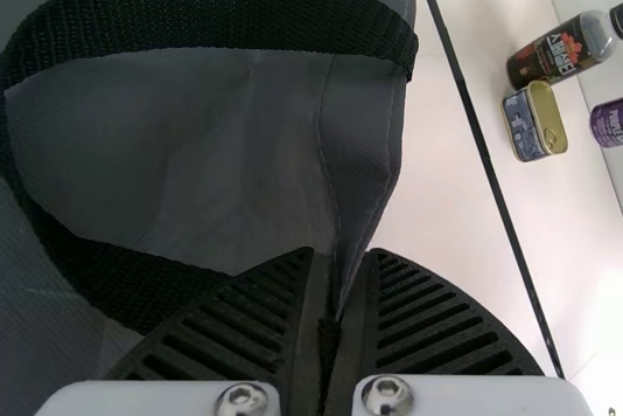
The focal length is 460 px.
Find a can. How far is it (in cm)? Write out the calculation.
Pixel: (532, 117)
Opposite edges: (523, 89), (544, 157)
Apparent size = sqrt((544 - 523)^2 + (157 - 89)^2) = 71 px
Real size: about 9.2 cm
Distance = focal length * real size / apparent size = 460 * 9.2 / 71 = 59.6 cm
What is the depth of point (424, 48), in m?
0.549
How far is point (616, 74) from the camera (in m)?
0.726
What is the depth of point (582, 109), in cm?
75.4
